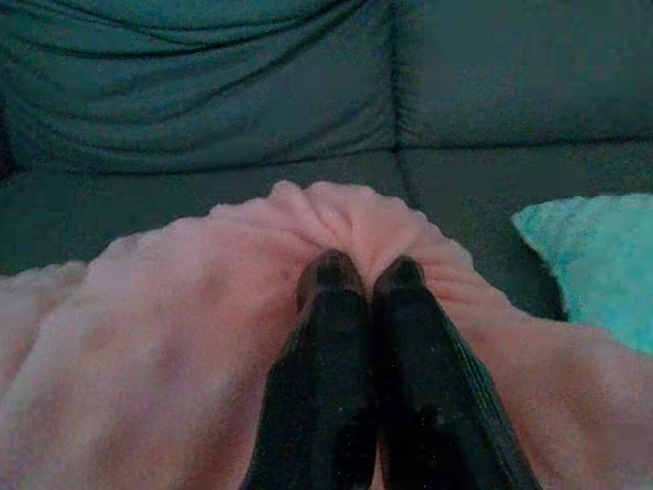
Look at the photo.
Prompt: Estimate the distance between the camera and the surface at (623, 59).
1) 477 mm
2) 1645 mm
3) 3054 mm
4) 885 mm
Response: 1

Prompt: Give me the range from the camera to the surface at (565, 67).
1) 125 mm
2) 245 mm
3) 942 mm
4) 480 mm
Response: 4

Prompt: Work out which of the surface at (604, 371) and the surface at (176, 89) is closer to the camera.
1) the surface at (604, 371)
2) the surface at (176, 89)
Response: 1

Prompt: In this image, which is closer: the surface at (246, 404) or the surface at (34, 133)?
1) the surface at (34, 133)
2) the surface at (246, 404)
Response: 2

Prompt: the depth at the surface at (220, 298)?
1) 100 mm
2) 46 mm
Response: 1

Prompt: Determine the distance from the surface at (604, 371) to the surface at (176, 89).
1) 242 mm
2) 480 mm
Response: 2

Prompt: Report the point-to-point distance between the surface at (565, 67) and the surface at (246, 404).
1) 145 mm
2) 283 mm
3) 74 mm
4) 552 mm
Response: 4

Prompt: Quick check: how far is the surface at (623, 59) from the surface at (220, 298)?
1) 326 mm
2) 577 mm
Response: 2

